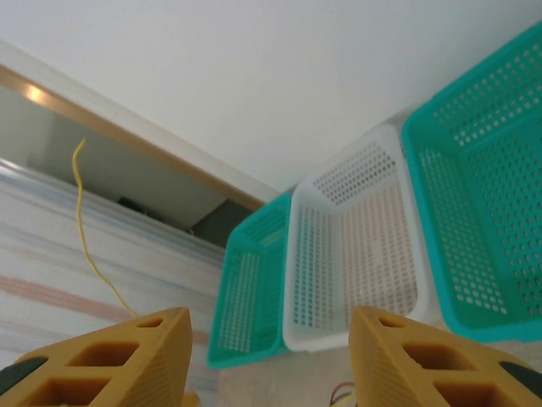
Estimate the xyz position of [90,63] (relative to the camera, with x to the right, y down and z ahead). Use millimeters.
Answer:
(-341, -263, 631)

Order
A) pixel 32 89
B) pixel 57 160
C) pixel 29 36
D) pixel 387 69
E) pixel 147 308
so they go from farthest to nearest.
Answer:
pixel 57 160
pixel 147 308
pixel 32 89
pixel 29 36
pixel 387 69

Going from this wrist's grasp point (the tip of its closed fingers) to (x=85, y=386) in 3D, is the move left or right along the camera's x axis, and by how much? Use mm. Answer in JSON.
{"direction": "left", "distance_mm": 34}

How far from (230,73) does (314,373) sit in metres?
0.566

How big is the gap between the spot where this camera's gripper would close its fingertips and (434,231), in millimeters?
375

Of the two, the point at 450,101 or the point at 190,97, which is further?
the point at 190,97

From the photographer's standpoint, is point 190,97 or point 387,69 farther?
point 190,97

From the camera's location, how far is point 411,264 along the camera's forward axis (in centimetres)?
52.8

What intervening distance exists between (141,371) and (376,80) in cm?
60.2

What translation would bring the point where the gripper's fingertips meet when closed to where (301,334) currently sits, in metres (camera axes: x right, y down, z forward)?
(0.052, 0.186, 0.458)

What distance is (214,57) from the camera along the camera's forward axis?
58.1 cm

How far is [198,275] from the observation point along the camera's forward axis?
100.8 centimetres

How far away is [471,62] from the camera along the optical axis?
52.3 cm

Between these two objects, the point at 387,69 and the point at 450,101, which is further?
the point at 387,69

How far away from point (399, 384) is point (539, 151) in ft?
1.716

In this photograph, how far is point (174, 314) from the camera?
0.279ft

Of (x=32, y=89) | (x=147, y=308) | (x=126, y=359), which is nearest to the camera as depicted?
(x=126, y=359)

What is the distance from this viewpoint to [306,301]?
0.597m

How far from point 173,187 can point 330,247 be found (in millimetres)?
2963

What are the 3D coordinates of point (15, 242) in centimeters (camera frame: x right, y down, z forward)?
(-58.4, 9.5, 76.2)

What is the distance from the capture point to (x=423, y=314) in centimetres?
37.6

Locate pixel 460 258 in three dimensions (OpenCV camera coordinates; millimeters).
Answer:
(234, 69, 406)

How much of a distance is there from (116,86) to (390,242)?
1.996 ft

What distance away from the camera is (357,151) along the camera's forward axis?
62.8 cm

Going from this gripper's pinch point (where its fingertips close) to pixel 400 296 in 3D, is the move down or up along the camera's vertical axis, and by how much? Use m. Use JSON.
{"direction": "down", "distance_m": 0.115}

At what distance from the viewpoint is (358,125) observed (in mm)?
660

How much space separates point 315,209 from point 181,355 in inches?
25.59
